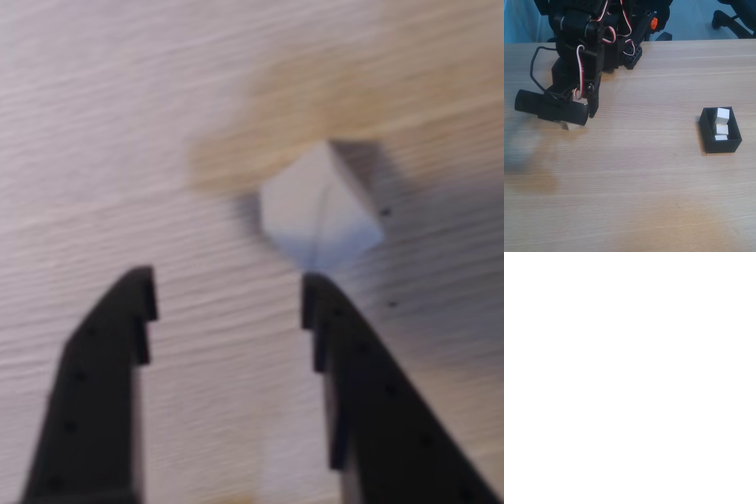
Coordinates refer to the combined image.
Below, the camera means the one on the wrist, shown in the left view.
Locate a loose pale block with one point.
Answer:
(320, 209)

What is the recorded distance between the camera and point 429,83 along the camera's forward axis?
0.467 feet

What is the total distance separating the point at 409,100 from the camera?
5.66 inches

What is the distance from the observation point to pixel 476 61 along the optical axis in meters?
0.141

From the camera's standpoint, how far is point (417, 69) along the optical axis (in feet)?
0.464

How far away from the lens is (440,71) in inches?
5.58

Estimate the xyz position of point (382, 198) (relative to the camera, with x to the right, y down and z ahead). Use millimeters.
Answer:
(54, -22, 151)

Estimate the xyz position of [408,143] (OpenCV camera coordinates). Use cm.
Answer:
(6.2, -4.3, 14.7)

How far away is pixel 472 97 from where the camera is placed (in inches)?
5.67

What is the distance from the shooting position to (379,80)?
0.142 m

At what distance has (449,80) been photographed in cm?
14.2
